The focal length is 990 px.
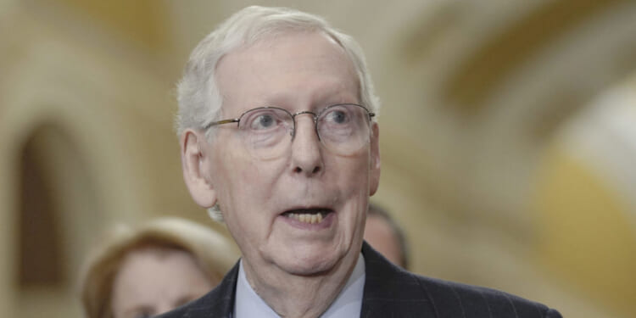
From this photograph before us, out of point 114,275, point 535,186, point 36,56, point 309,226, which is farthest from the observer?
point 535,186

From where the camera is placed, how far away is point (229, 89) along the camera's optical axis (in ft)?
7.20

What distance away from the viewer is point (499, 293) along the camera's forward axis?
2.17 m

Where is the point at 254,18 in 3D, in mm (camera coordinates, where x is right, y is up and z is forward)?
(-141, 315, 2219)

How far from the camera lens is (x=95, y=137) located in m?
7.37

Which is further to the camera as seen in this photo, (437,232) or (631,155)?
(631,155)

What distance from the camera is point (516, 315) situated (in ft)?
6.86

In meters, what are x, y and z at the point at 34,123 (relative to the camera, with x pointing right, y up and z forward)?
(-2.04, 0.26, 7.11)

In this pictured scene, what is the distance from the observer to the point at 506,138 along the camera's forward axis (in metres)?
9.57

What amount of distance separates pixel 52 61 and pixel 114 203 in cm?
116

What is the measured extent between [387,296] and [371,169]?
0.95ft

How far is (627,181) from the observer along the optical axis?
13.0 metres

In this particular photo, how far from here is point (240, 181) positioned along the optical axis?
2131 mm

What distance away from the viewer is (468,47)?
8344 mm

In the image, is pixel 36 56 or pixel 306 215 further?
pixel 36 56

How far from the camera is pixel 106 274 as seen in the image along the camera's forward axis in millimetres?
3215

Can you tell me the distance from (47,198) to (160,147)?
37.0 inches

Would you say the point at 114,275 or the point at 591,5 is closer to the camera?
the point at 114,275

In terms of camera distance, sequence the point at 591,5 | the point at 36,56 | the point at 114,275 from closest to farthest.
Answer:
1. the point at 114,275
2. the point at 36,56
3. the point at 591,5

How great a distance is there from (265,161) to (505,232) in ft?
25.9

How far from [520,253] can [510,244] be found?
24 cm

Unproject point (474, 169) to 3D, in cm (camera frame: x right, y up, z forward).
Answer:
(147, -10, 931)

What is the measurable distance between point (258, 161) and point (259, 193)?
68 mm
